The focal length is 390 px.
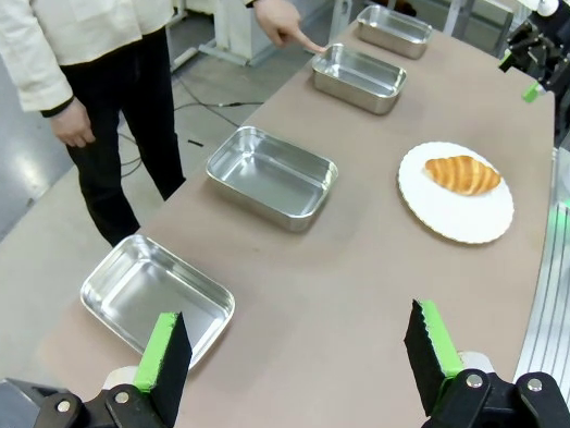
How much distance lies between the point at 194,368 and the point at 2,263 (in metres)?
1.525

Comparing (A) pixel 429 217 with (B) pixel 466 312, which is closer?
(B) pixel 466 312

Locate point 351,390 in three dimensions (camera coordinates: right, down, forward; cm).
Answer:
(8.7, 22.5, 46.7)

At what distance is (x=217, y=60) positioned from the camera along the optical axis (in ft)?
7.707

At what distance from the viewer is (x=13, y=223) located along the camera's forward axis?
1574mm

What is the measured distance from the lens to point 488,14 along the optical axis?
281.5cm

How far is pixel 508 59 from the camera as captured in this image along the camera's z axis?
56.8cm

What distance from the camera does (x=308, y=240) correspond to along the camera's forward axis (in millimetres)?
591

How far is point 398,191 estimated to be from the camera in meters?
0.660

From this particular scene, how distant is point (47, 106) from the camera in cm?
60.2

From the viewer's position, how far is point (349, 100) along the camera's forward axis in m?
0.772

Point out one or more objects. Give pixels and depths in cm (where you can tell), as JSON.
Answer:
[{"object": "bread", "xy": [463, 174], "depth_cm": 63.8}, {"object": "container", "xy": [358, 77]}]

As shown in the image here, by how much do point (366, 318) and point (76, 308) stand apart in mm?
409

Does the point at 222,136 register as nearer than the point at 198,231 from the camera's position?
No

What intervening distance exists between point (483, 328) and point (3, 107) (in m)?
2.727

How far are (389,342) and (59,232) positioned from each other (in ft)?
5.178

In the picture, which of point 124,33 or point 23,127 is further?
point 23,127

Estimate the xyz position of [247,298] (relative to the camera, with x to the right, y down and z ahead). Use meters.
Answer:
(-0.051, 0.116, 0.530)
